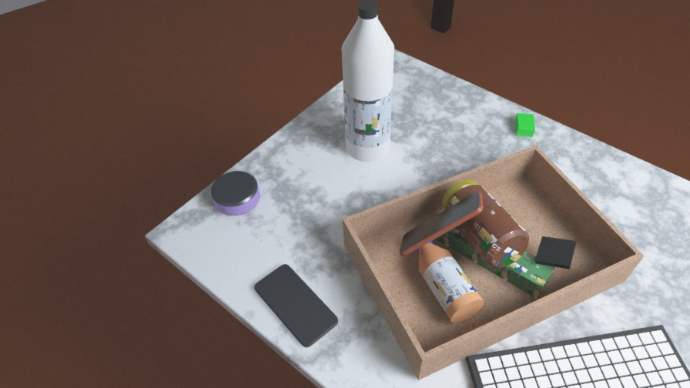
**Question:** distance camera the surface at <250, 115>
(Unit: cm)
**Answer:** 244.6 cm

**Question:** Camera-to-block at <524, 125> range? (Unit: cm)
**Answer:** 105.8 cm

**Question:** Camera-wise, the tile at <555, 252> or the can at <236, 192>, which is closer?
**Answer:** the tile

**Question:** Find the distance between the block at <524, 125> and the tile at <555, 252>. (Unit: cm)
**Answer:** 32.7 cm

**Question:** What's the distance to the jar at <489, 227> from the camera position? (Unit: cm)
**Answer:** 78.0 cm

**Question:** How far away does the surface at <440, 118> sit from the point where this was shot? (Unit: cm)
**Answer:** 111.2 cm

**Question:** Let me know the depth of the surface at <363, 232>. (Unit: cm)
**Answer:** 90.1 cm

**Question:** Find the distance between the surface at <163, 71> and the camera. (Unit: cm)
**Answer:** 267.7 cm

